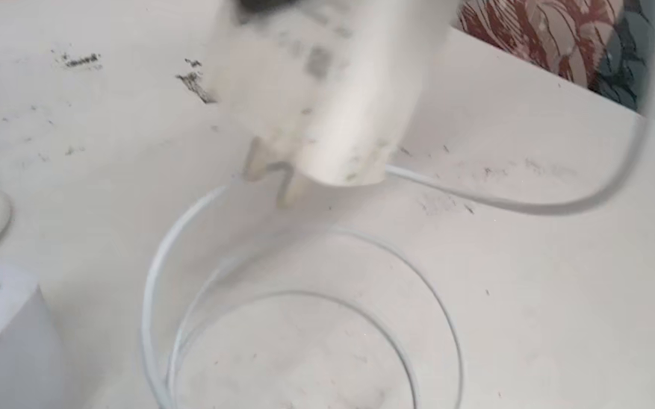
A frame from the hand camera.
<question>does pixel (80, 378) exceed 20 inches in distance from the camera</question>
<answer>no</answer>
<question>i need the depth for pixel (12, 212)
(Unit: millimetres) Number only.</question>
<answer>279</answer>
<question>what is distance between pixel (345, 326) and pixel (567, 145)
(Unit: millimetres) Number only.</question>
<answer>245</answer>
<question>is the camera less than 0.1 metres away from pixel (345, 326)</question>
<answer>no</answer>
